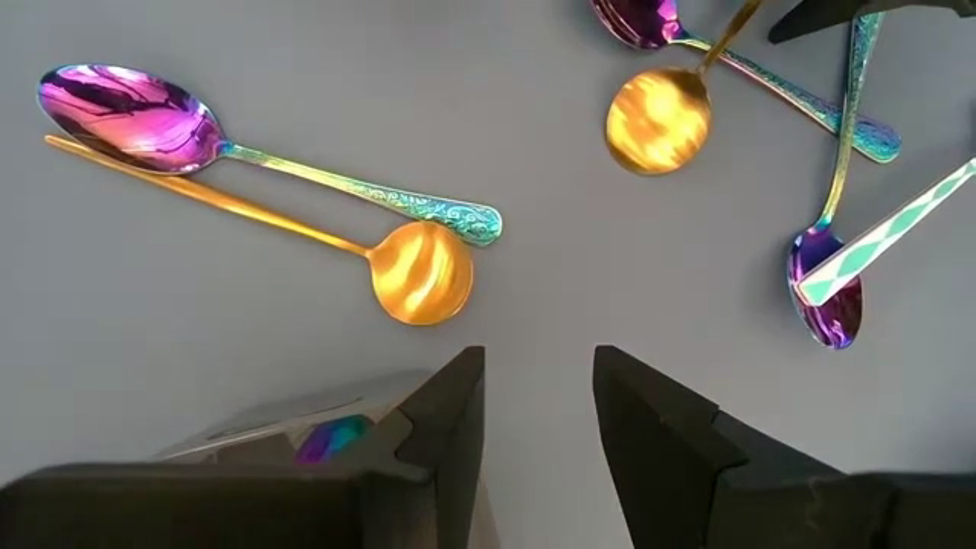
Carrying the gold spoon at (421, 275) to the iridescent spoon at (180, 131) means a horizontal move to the left in the frame.
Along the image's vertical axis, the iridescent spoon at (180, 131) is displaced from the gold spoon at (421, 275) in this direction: up.
